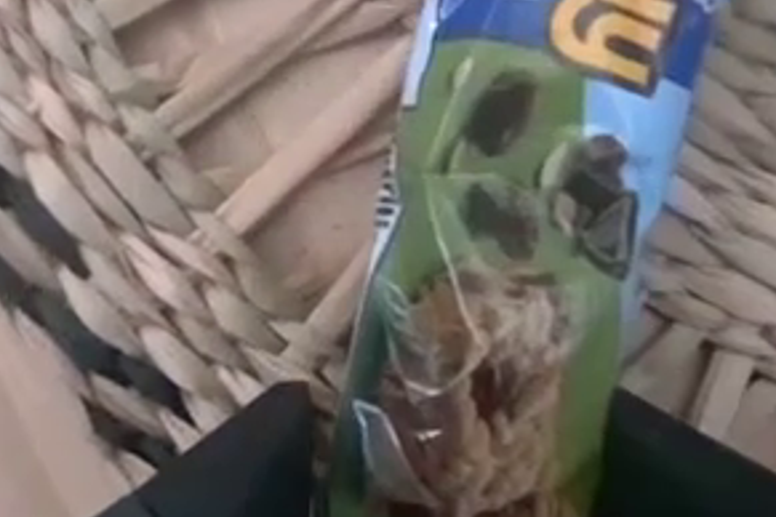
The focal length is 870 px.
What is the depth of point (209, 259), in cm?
10.7
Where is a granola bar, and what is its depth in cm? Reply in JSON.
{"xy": [548, 217], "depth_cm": 8.6}
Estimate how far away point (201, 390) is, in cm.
10.8
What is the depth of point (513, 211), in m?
0.086
